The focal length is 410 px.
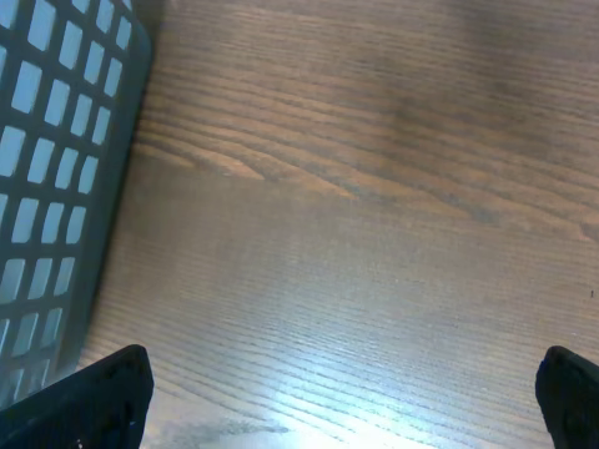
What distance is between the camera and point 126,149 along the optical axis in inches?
14.01

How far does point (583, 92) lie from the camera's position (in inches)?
11.16

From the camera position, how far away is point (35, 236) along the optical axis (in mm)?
268

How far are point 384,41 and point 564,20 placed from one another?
139 mm

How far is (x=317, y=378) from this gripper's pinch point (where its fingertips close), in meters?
0.230

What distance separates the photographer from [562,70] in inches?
11.36

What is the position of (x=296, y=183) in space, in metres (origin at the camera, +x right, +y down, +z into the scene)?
(-0.002, -0.032, 0.328)

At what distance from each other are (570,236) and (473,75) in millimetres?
143

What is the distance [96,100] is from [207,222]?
0.117 m

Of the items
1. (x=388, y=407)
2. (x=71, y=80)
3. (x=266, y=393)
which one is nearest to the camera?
(x=71, y=80)

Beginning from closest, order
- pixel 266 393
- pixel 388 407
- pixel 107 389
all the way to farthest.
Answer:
1. pixel 107 389
2. pixel 388 407
3. pixel 266 393

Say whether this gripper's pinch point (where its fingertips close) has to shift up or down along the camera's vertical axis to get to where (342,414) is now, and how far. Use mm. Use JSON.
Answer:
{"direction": "down", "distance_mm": 109}

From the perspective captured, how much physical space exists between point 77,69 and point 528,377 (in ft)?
1.216

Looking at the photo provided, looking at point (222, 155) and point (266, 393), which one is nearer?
point (266, 393)

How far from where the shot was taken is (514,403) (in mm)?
275

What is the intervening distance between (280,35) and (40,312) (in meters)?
0.274

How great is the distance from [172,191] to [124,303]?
10.1 cm

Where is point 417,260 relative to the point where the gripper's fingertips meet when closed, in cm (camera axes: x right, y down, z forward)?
(8.1, -0.7, 20.6)

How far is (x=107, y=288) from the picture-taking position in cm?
35.6

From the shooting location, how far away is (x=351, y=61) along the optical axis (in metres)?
0.327

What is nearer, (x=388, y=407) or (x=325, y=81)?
(x=388, y=407)

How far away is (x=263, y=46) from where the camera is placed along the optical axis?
345 millimetres

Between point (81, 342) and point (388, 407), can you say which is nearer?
point (388, 407)

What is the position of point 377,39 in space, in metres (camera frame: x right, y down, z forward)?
(0.064, -0.150, 0.324)

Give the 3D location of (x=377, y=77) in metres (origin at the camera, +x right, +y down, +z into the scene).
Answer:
(0.063, -0.118, 0.321)

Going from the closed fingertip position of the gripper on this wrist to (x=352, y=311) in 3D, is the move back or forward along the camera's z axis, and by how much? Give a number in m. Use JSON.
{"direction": "forward", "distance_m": 0.213}

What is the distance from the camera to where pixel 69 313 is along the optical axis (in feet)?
1.053
